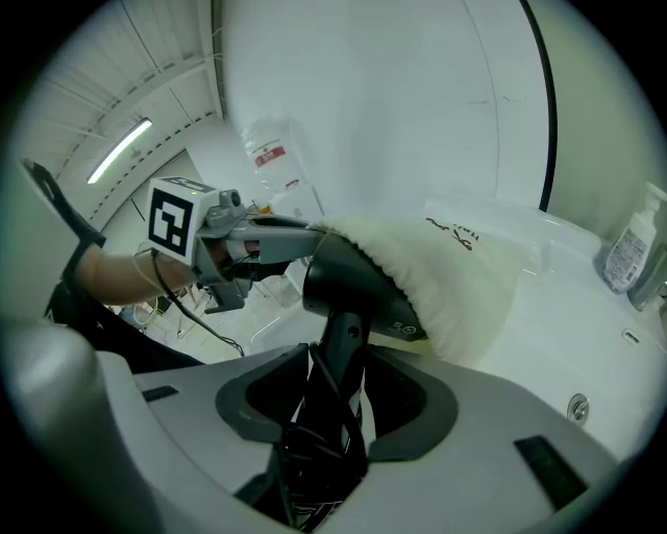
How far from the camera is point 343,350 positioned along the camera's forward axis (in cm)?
10.1

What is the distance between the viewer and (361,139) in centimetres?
43.5

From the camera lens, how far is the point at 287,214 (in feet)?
3.26

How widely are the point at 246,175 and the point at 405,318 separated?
389.3cm

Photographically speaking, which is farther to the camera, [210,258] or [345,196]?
[345,196]

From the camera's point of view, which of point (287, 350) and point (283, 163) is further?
point (283, 163)

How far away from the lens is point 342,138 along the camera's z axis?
1.633ft

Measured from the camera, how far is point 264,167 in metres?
0.84

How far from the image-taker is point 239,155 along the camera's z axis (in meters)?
2.56

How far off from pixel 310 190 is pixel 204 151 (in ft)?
10.83

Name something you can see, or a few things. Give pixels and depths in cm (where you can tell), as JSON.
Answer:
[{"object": "black hair dryer", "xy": [360, 288], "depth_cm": 11.3}, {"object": "bag", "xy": [438, 276]}]

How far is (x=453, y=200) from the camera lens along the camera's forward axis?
307 millimetres

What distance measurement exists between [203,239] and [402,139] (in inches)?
18.90

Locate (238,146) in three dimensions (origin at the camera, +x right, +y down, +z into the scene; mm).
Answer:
(-1965, -2487, 2452)

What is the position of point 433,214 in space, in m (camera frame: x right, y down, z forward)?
(0.243, -0.132, 0.339)

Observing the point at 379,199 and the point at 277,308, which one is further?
the point at 277,308

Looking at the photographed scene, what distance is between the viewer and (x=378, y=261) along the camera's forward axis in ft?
0.38

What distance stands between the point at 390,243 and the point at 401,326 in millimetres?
65
